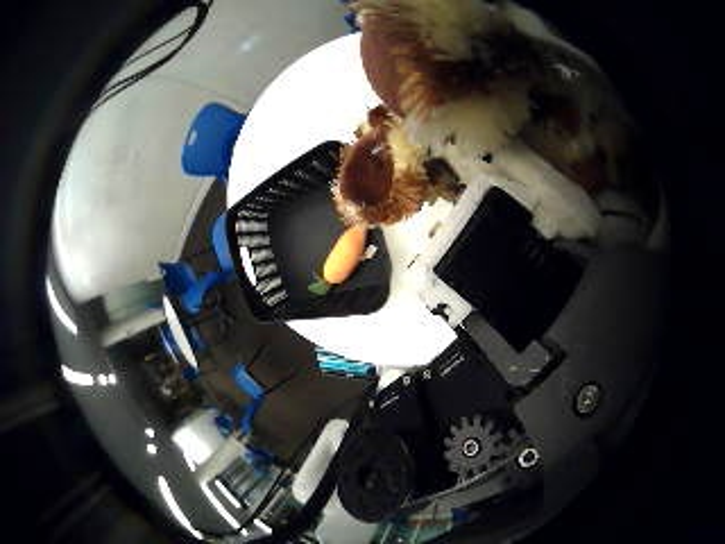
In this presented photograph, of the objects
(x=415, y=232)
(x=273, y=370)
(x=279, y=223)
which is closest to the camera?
(x=415, y=232)

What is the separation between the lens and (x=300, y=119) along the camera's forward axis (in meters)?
0.381

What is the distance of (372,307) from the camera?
0.274 meters

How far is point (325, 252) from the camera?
42.6 centimetres

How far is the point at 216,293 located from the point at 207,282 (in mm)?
1922

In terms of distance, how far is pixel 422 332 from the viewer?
382mm

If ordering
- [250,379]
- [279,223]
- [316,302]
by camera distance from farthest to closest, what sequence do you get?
[250,379] > [279,223] > [316,302]

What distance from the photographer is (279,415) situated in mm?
2290

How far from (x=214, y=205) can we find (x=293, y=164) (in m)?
2.606

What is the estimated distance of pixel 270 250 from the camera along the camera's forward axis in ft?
1.598

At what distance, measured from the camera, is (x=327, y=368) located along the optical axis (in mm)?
595

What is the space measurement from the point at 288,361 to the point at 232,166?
6.763 feet

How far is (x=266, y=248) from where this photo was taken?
0.465m

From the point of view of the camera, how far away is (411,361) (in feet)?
1.330

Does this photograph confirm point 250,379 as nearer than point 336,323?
No

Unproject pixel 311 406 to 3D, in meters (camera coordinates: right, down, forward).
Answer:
(-0.654, 1.927, 1.902)

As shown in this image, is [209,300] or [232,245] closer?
[232,245]

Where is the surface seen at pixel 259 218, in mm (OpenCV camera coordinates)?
(-287, -141, 442)

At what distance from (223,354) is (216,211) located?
263.3 centimetres

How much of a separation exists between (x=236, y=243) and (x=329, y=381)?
1864 mm

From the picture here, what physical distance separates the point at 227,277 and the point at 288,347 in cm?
128.3

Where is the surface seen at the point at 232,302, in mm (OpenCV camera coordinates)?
(-1763, 489, 2021)

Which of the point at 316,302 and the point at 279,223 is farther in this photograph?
the point at 279,223
